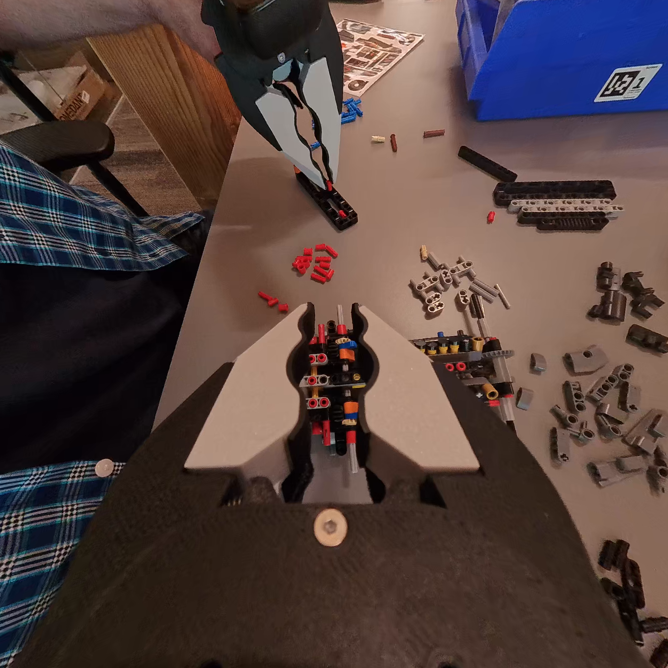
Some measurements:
what is distance of the point at (197, 230) to the camera
[A] 43 centimetres
[B] 24 centimetres
[C] 75 centimetres
Answer:
[A]
what is distance of the point at (149, 636) to the camera
[A] 2 centimetres
[B] 1 centimetre
[C] 4 centimetres
Answer:
[C]
what is distance of the point at (33, 59) to the camera
[A] 178 centimetres
[B] 375 centimetres
[C] 40 centimetres
[D] 85 centimetres
Answer:
[A]
what is distance of the point at (606, 321) to the camera
[A] 43 centimetres
[B] 23 centimetres
Answer:
[B]
what is distance of the point at (468, 190) to the camera
[A] 30 centimetres
[B] 14 centimetres
Answer:
[A]
